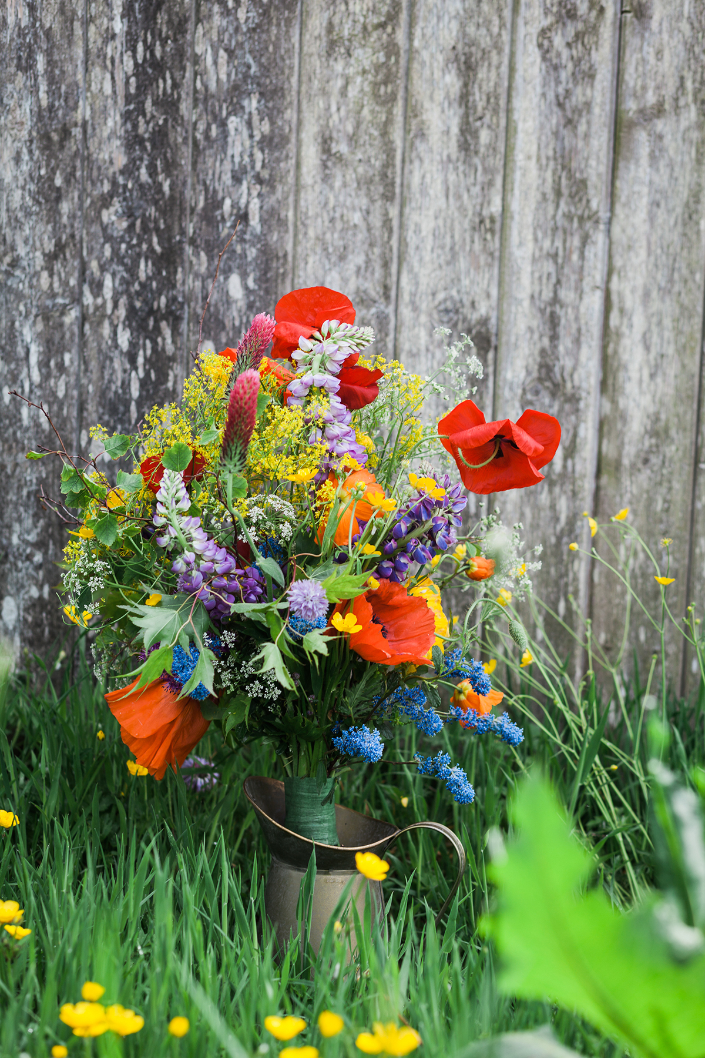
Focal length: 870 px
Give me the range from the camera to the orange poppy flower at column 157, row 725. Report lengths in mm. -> 643 millimeters.
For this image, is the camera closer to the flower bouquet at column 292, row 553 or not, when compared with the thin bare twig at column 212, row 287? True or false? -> True.
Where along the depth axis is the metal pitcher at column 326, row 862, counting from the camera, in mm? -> 664 millimeters.
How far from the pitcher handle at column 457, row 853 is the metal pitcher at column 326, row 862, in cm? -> 11.1 centimeters.
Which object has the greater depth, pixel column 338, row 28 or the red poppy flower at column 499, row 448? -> Pixel column 338, row 28.
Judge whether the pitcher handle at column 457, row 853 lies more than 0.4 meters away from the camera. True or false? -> True.
